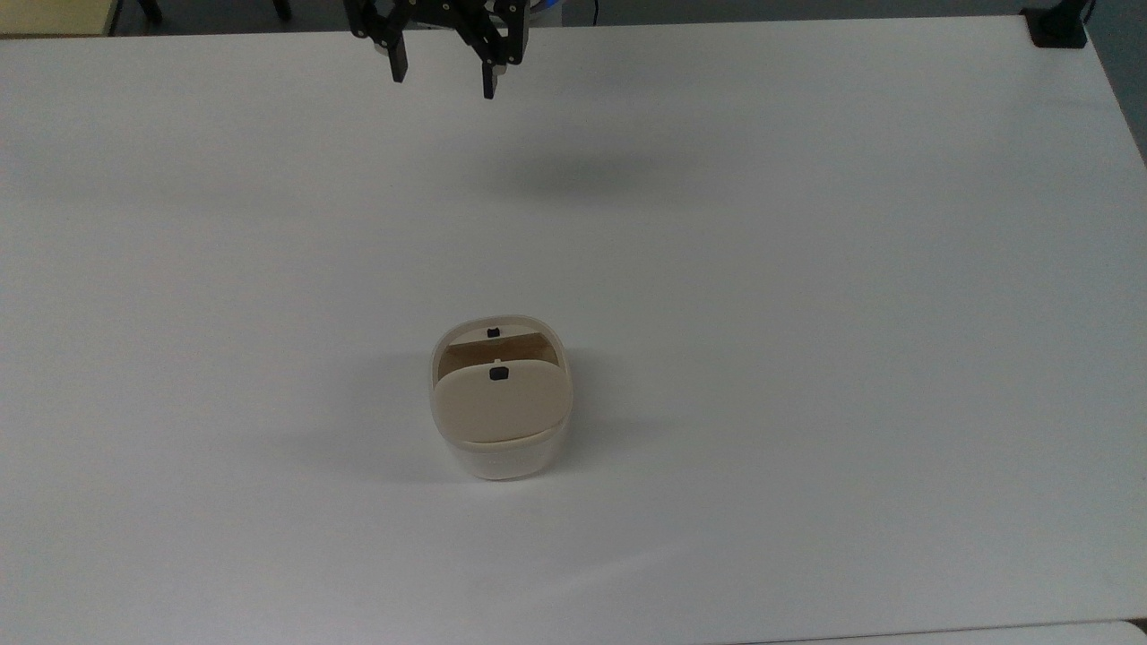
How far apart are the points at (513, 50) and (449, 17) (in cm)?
5.5
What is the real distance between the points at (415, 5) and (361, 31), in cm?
6.3
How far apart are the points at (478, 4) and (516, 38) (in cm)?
3.8
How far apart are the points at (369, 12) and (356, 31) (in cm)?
2.0
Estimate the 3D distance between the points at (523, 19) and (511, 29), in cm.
2.0
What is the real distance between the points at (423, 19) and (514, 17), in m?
0.074
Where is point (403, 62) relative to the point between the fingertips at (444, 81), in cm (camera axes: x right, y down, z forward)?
-3.4, -1.5, -0.4
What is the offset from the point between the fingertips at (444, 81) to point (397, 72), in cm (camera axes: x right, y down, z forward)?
-3.7, -0.3, -1.4
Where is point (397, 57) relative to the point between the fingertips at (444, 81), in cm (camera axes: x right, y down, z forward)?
-3.6, -1.3, -2.0
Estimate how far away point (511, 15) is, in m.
0.591
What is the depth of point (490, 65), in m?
0.645
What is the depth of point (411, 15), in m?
0.601
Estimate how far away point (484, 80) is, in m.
0.654
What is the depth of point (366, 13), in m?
0.621
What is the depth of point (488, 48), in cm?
62.4
